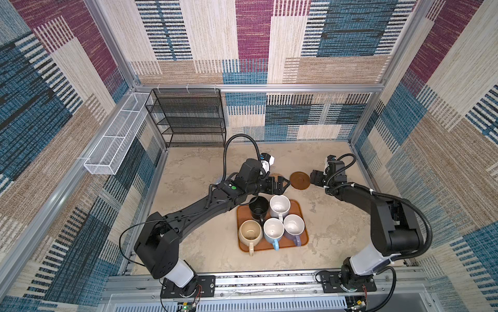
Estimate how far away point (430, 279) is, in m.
0.750
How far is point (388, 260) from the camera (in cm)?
51.6
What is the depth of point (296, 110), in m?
1.099
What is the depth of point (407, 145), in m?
0.834
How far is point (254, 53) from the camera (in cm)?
84.9
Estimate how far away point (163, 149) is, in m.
1.258
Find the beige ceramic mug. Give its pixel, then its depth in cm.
(250, 232), 86.6 cm
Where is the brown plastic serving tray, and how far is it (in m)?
(263, 226), 0.788 m
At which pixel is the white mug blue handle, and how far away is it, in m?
(274, 228), 0.833 m
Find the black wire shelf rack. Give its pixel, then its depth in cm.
(185, 118), 111.5 cm
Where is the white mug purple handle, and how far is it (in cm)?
(294, 225), 86.6 cm
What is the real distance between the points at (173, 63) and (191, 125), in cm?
36.3
